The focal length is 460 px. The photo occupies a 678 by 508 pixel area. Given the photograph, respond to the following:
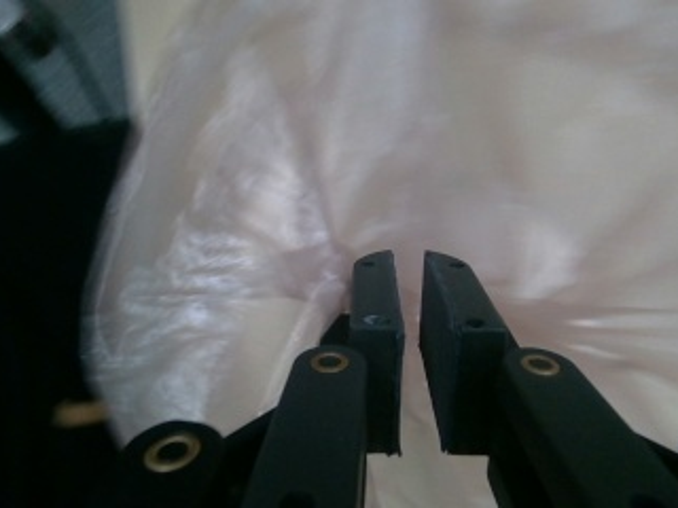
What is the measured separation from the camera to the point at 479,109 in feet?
0.83

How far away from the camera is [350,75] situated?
255 millimetres

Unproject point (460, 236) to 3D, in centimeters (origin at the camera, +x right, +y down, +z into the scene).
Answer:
(6.4, -1.0, 24.0)

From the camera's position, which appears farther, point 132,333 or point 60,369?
point 60,369

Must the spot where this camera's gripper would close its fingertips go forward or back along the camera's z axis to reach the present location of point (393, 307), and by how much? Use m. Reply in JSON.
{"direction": "back", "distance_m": 0.027}

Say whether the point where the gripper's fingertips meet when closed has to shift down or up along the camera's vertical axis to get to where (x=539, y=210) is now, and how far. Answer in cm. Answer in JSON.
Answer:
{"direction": "up", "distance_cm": 3.0}

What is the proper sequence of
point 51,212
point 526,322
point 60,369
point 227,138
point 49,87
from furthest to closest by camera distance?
1. point 49,87
2. point 51,212
3. point 60,369
4. point 227,138
5. point 526,322

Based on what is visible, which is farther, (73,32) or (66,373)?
(73,32)

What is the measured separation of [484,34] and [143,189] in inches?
8.22

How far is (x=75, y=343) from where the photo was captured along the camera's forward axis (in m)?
0.32

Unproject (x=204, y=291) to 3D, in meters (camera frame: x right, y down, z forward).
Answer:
(-0.069, 0.019, 0.240)

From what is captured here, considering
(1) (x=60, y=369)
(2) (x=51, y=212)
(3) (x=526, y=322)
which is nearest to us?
(3) (x=526, y=322)

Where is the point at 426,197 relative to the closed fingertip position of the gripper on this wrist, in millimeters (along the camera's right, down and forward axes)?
(33, -37, 133)

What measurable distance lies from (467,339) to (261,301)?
0.18 metres

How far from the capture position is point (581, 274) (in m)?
0.23

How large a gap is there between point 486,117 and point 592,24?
85 mm

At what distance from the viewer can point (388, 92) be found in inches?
9.98

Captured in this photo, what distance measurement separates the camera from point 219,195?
0.816ft

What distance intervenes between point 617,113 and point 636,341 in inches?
4.95

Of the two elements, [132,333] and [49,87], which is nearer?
[132,333]

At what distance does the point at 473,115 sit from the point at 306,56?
0.323 ft

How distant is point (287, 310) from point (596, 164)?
18.4 cm

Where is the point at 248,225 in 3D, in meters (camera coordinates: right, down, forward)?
(-0.047, -0.015, 0.245)

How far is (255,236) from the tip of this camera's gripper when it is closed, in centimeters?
14.5

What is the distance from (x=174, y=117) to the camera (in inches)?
10.22

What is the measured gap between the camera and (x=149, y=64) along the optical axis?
0.881 feet

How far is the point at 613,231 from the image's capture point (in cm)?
23.6
